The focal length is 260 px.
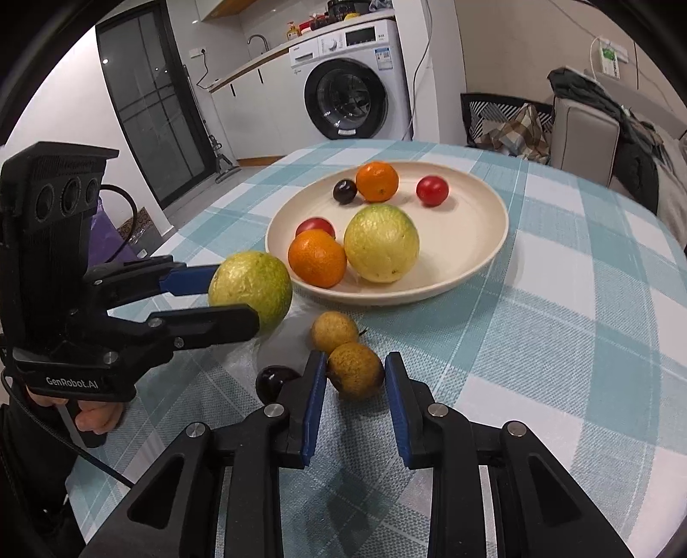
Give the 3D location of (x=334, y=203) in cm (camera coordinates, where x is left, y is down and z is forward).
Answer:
(2.3, -9.9, 26.5)

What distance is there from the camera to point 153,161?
1.480 meters

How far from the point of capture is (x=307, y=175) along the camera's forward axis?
35.3cm

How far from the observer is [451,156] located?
12.77 inches

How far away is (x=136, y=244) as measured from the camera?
42.26 inches

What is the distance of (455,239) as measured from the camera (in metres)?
0.195

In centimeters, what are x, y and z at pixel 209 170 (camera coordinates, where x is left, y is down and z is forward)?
(133.7, -115.8, 192.5)

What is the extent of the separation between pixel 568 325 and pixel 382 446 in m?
0.137

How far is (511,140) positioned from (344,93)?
93.5cm

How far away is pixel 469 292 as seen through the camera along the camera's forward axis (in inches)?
6.45

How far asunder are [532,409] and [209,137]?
2589mm

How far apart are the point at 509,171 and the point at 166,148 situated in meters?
2.447

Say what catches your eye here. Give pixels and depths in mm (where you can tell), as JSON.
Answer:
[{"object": "washing machine", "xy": [352, 82], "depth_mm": 1084}, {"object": "small brown fruit", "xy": [355, 376], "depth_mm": 118}, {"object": "cream plate", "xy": [485, 223], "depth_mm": 191}, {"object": "dark plum", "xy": [275, 380]}]

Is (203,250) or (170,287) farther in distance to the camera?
(203,250)

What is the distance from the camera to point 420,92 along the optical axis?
33.21 inches

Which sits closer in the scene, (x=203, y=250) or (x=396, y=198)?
(x=396, y=198)

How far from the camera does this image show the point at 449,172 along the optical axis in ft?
0.763

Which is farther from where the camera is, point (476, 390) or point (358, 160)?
point (358, 160)
